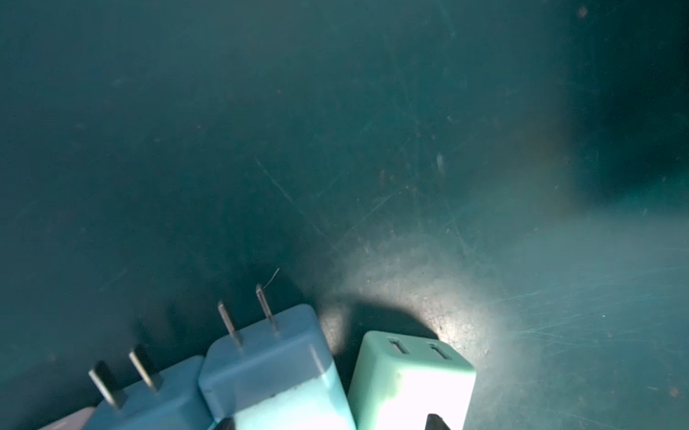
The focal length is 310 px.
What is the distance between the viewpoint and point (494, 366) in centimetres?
13.9

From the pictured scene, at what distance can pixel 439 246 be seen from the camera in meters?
0.124

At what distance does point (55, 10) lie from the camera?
0.087 metres

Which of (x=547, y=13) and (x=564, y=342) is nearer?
(x=547, y=13)

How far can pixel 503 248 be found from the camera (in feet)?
0.428

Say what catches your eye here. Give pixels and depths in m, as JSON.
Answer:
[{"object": "light-blue plug", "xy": [277, 390], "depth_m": 0.090}]

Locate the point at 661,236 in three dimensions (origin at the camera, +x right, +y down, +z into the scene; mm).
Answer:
(147, 10, 148)

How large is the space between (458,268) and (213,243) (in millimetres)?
96

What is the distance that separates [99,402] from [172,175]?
0.083 meters

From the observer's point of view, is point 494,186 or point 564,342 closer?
point 494,186

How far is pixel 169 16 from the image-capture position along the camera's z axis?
9.3cm

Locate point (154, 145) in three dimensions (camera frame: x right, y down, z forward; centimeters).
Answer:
(-6.0, -2.0, 9.6)

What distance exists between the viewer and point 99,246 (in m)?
0.096

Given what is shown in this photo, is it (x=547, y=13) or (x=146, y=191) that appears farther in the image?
(x=547, y=13)

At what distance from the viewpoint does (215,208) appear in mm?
103

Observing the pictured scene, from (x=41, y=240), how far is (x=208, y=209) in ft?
0.169

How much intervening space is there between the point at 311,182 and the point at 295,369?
58 millimetres

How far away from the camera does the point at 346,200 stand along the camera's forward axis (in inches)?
4.44
